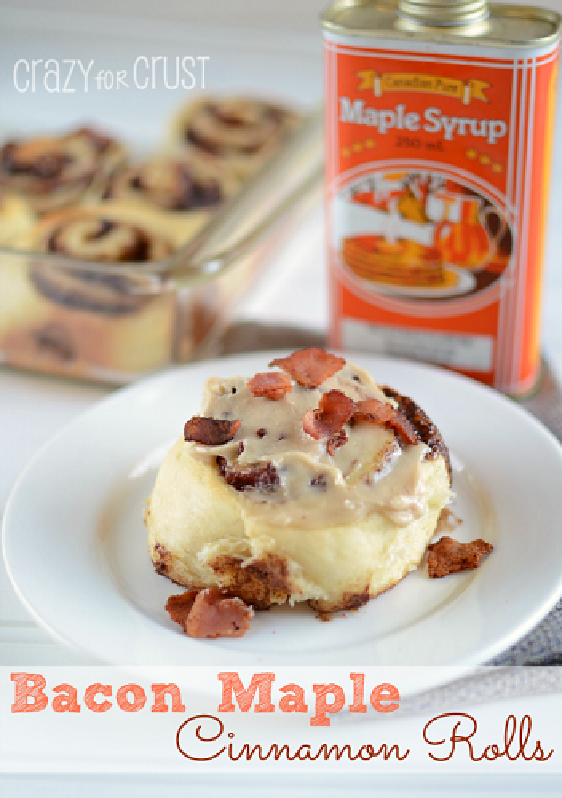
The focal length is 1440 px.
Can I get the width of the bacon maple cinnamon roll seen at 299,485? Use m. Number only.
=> 0.086
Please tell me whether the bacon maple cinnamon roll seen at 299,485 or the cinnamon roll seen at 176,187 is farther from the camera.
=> cinnamon roll
